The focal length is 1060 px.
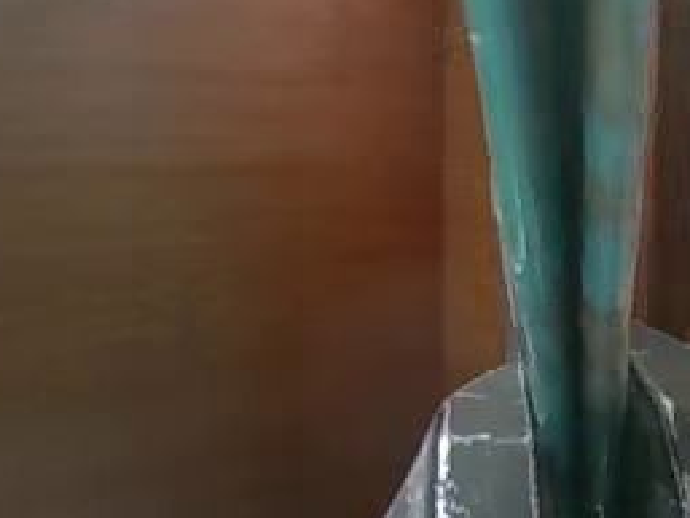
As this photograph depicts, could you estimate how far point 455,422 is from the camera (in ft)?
0.258

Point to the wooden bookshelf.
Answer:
(22, 301)

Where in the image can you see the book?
(557, 36)

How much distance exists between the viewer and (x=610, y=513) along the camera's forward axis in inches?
3.02

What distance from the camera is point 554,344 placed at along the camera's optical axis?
0.245ft

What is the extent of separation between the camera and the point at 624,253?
73 mm

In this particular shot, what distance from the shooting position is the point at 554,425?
7.6 cm

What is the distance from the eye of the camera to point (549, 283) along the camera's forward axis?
0.239ft

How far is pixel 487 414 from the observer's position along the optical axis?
0.079m

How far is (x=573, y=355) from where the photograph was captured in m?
0.074

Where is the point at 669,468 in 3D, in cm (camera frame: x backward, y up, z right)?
(-6.9, -1.4, 2.2)
